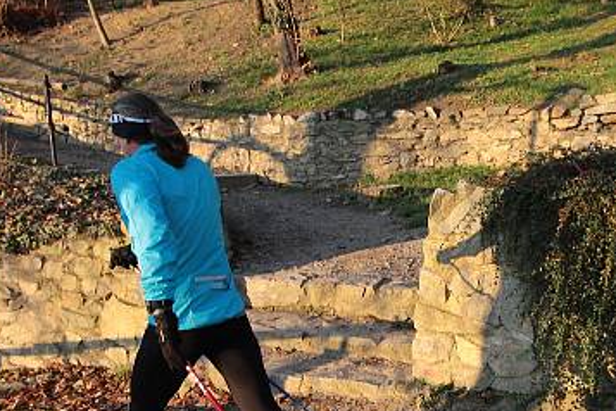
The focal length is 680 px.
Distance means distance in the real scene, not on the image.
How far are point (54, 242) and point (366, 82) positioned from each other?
7.03m

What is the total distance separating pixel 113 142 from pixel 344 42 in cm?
512

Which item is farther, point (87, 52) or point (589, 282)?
point (87, 52)

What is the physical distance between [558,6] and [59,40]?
12.3 meters

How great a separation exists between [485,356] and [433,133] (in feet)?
22.0

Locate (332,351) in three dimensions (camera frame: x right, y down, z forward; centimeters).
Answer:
(19, 105, 495)

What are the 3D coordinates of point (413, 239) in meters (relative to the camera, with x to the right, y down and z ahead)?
(1.12, 0.35, 7.11)

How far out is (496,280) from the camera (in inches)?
153

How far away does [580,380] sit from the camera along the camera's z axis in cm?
343

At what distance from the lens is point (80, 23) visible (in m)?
19.8

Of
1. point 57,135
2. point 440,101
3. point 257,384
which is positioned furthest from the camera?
point 57,135

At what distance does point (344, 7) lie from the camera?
1741cm

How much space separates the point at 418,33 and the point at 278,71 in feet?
10.5

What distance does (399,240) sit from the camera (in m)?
7.12

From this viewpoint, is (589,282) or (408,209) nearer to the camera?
(589,282)

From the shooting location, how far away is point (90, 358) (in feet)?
20.3

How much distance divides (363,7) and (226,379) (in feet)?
50.3

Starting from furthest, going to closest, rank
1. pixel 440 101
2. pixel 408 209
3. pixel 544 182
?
1. pixel 440 101
2. pixel 408 209
3. pixel 544 182

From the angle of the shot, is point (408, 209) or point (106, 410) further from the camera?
point (408, 209)

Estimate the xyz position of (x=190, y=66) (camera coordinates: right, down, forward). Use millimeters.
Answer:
(-2369, -2940, 15737)

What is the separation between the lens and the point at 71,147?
45.7 feet

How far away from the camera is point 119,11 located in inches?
808

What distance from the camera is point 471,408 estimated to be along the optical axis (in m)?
3.90
